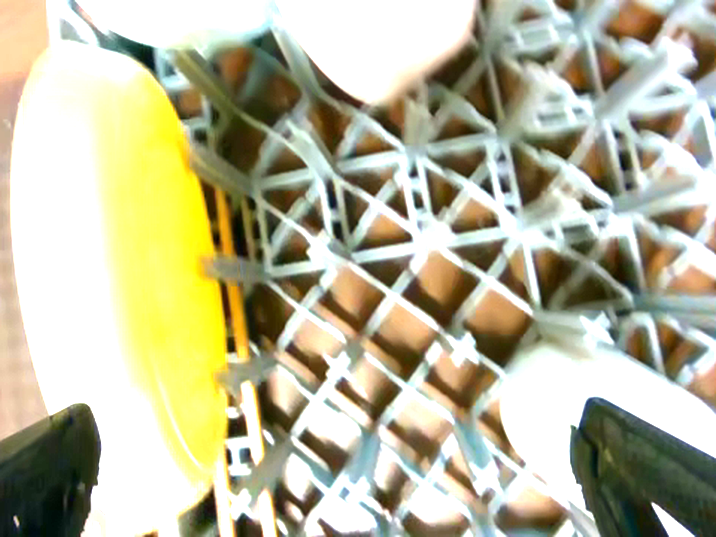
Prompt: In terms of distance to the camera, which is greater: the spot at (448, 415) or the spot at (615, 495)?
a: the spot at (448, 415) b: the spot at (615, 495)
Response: a

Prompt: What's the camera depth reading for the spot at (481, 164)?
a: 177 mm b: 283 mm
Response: b

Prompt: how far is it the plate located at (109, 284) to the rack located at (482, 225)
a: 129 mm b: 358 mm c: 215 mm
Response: c

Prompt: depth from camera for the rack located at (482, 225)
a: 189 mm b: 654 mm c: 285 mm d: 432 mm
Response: c

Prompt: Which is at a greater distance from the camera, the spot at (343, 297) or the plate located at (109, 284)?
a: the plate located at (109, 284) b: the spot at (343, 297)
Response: b

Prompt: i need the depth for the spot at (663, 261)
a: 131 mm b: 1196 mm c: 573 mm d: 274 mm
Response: d

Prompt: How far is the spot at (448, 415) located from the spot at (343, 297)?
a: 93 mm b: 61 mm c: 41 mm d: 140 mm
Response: a

